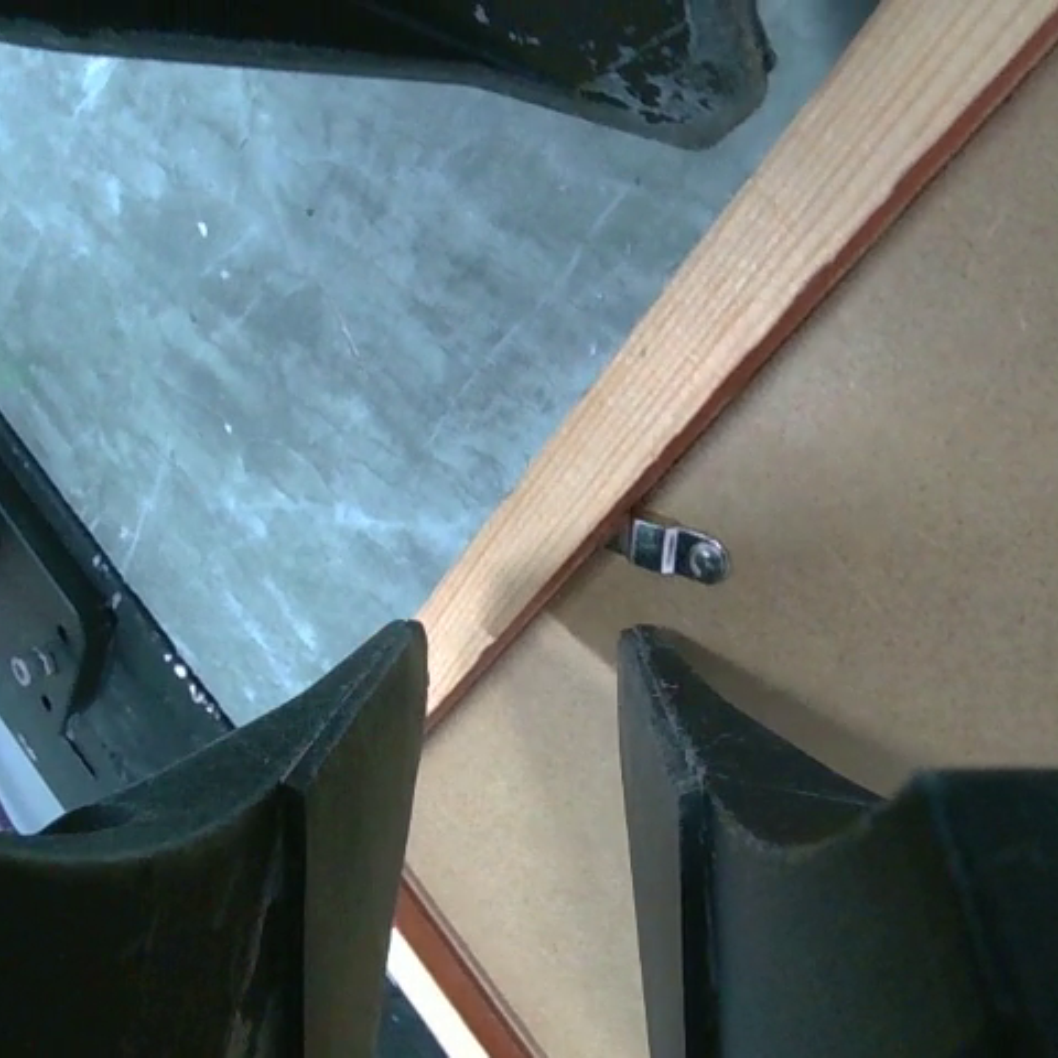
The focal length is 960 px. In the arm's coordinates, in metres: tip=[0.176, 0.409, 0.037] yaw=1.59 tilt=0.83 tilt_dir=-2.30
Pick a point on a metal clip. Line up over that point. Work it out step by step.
Metal clip: pixel (668, 549)
Spot straight below the gripper: (579, 614)
Gap right in the picture ≈ 0.017 m
Gap up in the picture ≈ 0.016 m
Picture right, in the arm's axes = (cos(yaw), sin(yaw)) = (cos(1.59), sin(1.59)) = (-0.019, 1.000)
Picture up, in the arm's axes = (-sin(yaw), cos(yaw)) = (-1.000, -0.019)
Move = gap right × picture right + gap up × picture up = 0.017 × (-0.019, 1.000) + 0.016 × (-1.000, -0.019) = (-0.016, 0.017) m
Target = tip + move = (0.176, 0.409) + (-0.016, 0.017) = (0.160, 0.426) m
Length of the move = √((-0.016)² + 0.017²) = 0.023 m
Lined up before moving (within 0.02 m)? 0.023 ≥ 0.02, so no
